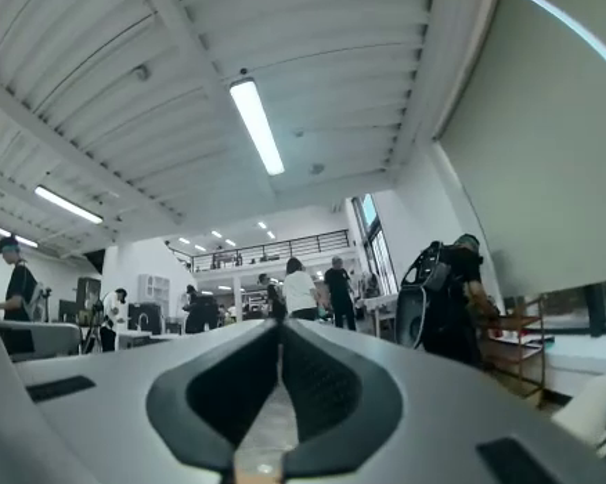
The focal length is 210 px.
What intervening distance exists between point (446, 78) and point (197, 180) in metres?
3.09

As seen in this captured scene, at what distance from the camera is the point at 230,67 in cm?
125.7

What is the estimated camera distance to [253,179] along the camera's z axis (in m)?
2.83

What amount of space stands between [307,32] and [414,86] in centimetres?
123.0

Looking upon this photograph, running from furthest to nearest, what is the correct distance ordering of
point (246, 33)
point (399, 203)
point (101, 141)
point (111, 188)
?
point (399, 203) → point (111, 188) → point (101, 141) → point (246, 33)

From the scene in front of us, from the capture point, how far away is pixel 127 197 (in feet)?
7.74

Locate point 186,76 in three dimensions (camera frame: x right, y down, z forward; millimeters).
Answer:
(-926, -1328, 1222)

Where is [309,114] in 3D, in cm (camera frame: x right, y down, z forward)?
(8.7, -130.0, 190.6)

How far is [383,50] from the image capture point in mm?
1309

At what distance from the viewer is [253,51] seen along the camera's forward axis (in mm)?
1184

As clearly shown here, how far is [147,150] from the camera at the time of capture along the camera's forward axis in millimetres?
1836

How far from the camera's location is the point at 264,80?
145.6 centimetres

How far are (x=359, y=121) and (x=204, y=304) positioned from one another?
3912 mm

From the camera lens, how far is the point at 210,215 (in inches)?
134.03

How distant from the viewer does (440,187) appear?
2.01 m

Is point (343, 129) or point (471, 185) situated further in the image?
point (343, 129)

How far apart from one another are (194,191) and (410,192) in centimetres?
313.0

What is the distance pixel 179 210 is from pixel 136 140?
173.9cm

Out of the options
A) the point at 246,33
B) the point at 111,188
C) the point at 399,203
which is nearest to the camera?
the point at 246,33

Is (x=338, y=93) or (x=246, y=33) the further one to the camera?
(x=338, y=93)

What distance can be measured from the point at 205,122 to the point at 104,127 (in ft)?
3.58

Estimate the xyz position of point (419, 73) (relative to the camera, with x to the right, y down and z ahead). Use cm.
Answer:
(116.6, -155.1, 151.1)

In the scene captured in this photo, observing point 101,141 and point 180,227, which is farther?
point 180,227
